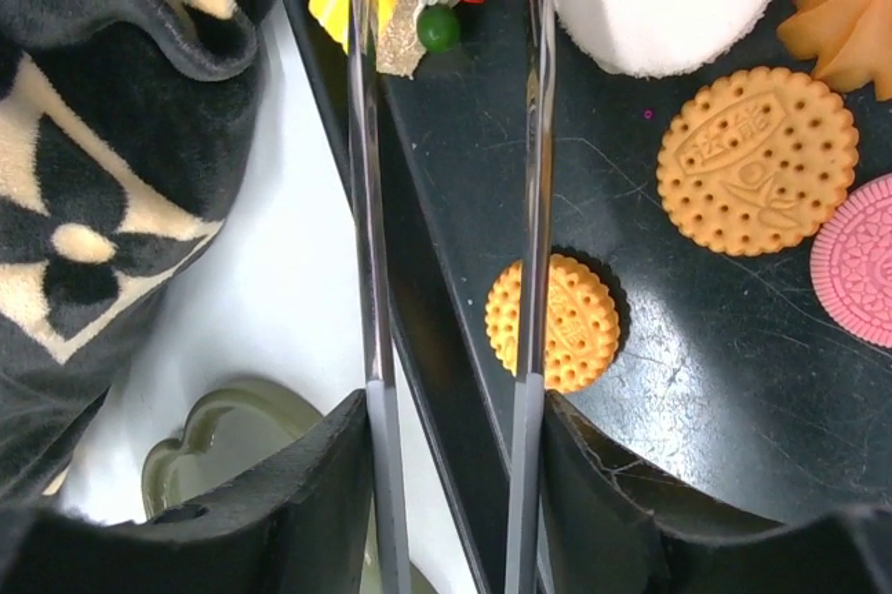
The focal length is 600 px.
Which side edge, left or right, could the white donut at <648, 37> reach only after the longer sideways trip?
left

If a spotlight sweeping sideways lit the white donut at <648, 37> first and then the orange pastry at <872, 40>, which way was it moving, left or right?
right

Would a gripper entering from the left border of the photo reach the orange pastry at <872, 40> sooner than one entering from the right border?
no

